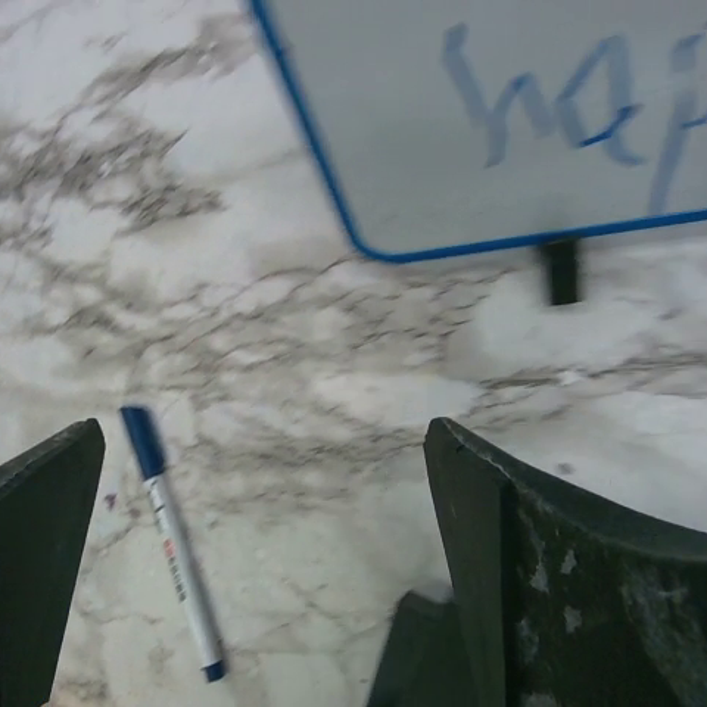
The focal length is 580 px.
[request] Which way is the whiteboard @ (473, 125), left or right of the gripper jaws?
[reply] right
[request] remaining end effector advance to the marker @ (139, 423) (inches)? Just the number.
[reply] 4
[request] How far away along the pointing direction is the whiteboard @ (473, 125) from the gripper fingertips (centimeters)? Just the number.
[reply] 10
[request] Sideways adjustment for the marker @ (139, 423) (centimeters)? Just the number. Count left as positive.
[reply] +7
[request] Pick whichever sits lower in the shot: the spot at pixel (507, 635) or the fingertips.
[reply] the spot at pixel (507, 635)
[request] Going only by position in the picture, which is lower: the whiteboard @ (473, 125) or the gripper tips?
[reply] the gripper tips
